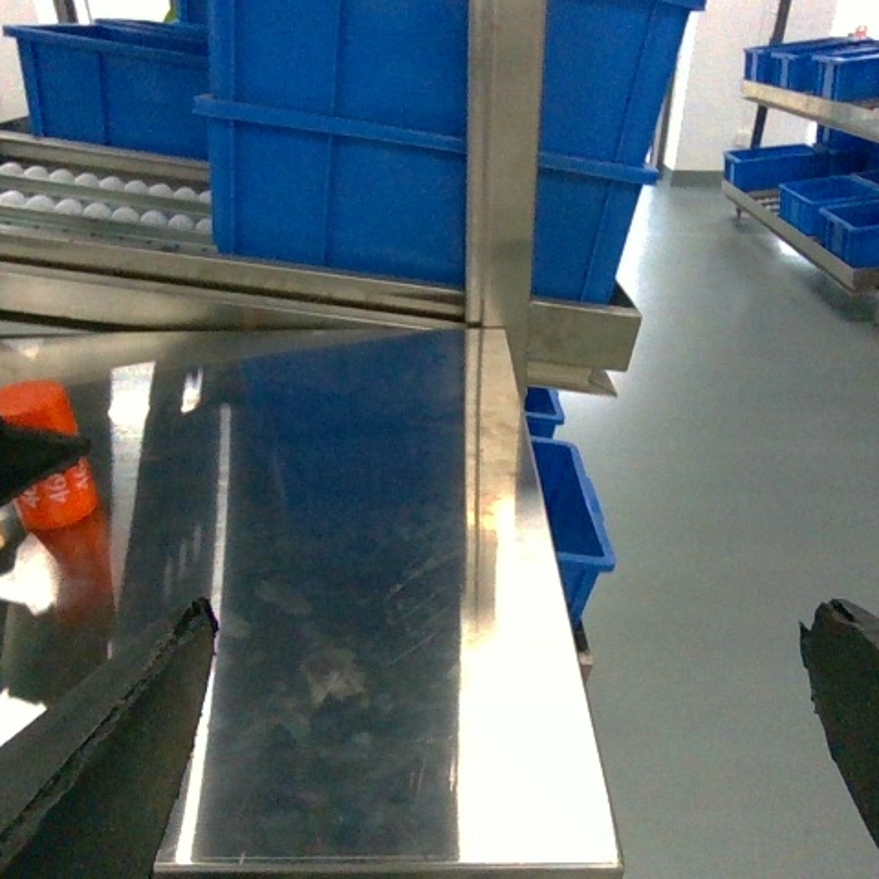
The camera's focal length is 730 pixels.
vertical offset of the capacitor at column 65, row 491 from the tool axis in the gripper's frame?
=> 7.0 in down
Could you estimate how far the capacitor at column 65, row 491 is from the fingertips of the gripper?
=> roughly 16.9 in
